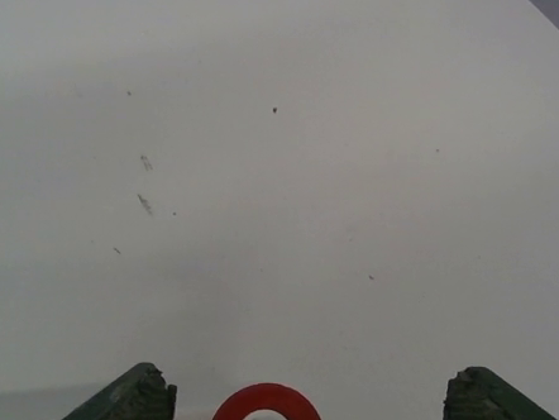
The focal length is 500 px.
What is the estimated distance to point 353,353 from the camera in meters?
0.204

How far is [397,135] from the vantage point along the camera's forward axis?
0.277 meters

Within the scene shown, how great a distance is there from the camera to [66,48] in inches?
11.15

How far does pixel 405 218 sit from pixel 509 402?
0.179 meters

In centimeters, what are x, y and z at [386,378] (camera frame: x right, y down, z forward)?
(4.4, 6.9, 20.0)

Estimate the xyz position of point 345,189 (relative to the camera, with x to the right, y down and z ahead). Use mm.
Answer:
(34, -11, 251)

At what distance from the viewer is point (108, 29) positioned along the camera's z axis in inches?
11.66

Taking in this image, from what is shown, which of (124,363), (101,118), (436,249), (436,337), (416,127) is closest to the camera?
(124,363)

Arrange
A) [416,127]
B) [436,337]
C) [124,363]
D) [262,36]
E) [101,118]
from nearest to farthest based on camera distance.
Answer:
[124,363]
[436,337]
[101,118]
[416,127]
[262,36]

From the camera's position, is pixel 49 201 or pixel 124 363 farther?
pixel 49 201

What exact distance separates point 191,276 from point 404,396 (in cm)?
10.2

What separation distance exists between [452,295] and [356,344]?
0.177 ft

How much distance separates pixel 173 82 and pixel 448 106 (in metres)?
0.161

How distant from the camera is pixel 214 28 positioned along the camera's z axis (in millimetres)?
308

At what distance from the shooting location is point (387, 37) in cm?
32.6

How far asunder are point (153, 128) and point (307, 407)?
6.92 inches

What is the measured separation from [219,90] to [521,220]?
178mm

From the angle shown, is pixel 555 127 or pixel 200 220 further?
pixel 555 127

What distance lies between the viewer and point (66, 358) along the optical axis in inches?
7.48

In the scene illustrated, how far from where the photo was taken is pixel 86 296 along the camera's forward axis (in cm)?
20.5

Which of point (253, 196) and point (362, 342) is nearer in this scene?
point (362, 342)

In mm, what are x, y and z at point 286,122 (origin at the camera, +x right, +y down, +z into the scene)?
(4, -48, 272)

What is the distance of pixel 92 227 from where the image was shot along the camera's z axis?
0.731ft
